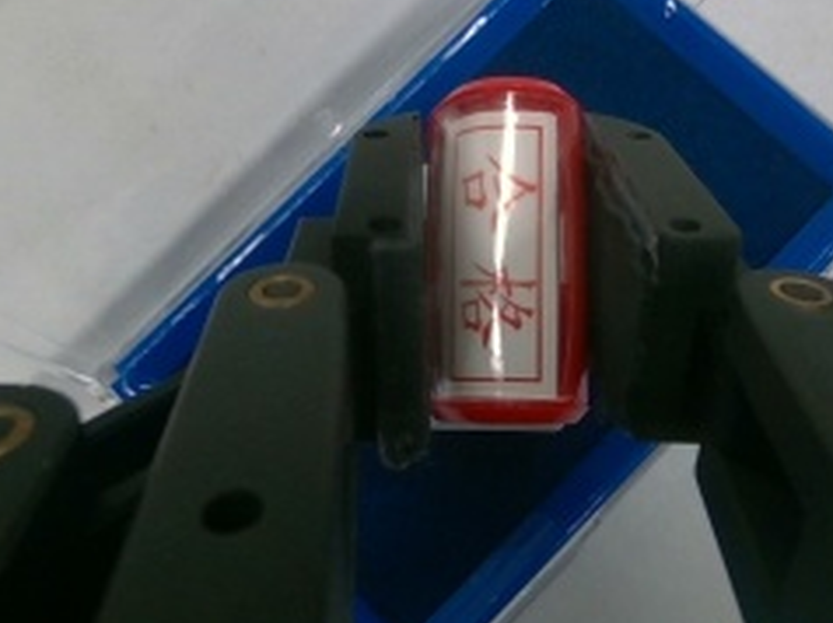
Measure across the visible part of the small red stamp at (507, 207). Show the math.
Actual size ~ 4.8 cm
Edge pixels: (507, 78), (507, 428)
Apparent size = 428 - 78 = 350 px
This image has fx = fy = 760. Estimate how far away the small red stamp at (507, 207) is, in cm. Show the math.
Distance = focal length * actual size / apparent size = 760 * 4.8 / 350 = 10.4 cm
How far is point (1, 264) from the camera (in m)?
0.168
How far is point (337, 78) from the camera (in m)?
0.170
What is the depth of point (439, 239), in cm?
10.5
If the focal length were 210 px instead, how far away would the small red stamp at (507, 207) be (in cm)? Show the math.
Distance = focal length * actual size / apparent size = 210 * 4.8 / 350 = 2.9 cm
